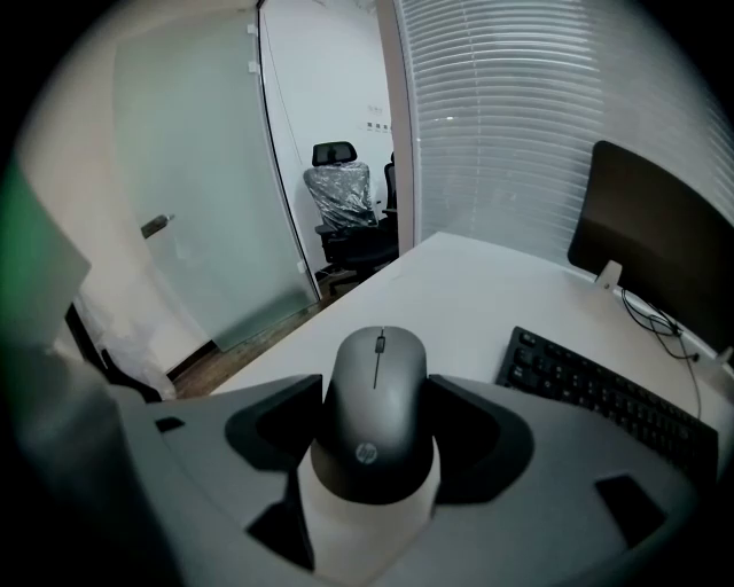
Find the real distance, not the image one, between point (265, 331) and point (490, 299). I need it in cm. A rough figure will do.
149 cm.

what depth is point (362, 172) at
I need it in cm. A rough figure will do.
121 cm.

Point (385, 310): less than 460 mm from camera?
Yes.

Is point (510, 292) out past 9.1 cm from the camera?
Yes.

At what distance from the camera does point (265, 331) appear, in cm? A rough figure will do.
125 cm.

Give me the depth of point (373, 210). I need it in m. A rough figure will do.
1.34 m.

